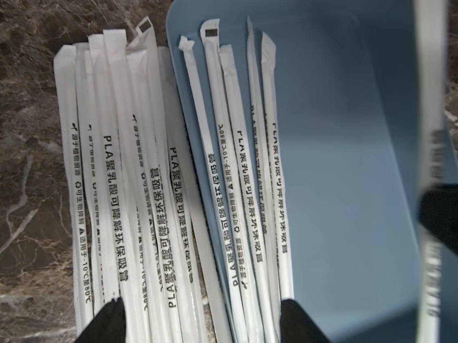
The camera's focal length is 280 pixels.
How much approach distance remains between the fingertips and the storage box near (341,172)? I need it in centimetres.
~12.8 centimetres.
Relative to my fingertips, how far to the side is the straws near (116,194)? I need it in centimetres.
5.3 centimetres left.
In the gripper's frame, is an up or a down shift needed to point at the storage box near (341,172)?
Down.
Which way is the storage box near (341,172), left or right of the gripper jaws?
Right.
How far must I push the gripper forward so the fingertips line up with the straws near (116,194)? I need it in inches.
~3.6 inches.
